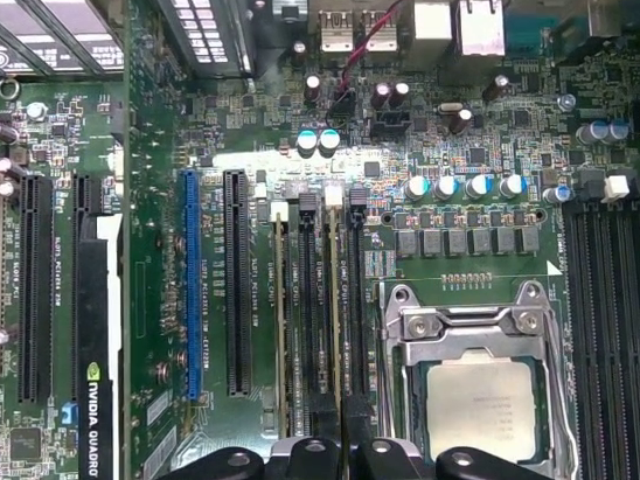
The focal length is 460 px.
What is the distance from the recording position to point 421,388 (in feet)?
0.61

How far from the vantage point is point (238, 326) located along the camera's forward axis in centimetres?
18.8

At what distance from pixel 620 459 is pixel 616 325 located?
55 mm

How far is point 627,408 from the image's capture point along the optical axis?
19.4cm

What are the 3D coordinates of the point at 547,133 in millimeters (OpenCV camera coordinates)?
(100, -47, 203)

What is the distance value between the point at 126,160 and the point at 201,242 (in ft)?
0.24

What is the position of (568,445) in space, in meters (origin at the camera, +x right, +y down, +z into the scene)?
(0.101, 0.084, 0.189)

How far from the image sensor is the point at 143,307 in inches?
5.10

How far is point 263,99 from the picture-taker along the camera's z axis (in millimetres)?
198

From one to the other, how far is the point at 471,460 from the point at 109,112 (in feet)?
0.61

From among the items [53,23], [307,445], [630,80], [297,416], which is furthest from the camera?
[630,80]

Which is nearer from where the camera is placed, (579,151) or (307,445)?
(307,445)

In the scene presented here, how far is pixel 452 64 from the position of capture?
185 millimetres

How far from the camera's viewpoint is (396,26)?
0.19m

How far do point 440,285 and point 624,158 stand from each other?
100mm

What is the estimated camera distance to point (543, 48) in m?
0.20

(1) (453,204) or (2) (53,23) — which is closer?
(2) (53,23)

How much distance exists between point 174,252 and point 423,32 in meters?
0.12

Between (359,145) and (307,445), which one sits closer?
(307,445)

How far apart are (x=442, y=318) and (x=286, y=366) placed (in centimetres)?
6.6

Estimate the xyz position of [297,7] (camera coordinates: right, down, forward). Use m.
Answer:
(-0.009, -0.089, 0.175)

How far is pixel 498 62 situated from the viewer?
0.18 metres

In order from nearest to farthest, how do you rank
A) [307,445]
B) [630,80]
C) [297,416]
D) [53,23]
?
[307,445] < [53,23] < [297,416] < [630,80]
